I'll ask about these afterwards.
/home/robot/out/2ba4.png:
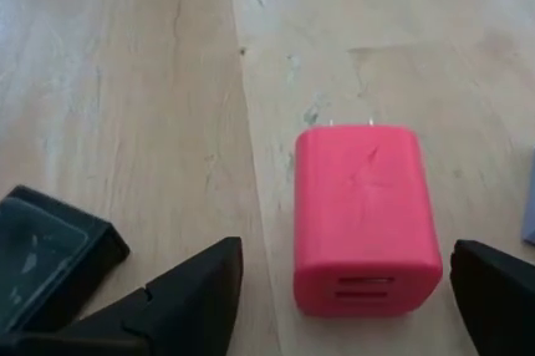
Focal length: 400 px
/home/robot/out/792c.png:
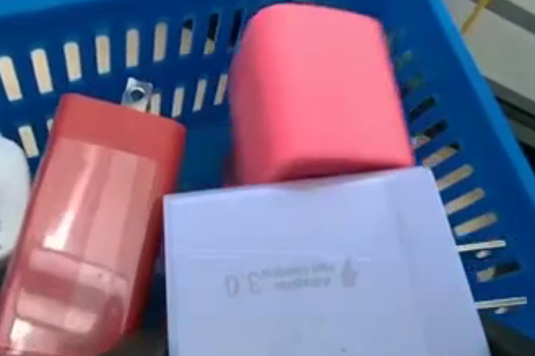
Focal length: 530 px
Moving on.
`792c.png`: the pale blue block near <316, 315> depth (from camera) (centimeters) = 8.6
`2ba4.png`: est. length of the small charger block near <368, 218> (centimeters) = 4.8
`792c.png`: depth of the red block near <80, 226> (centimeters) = 9.8
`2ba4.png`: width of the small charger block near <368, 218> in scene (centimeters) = 3.0
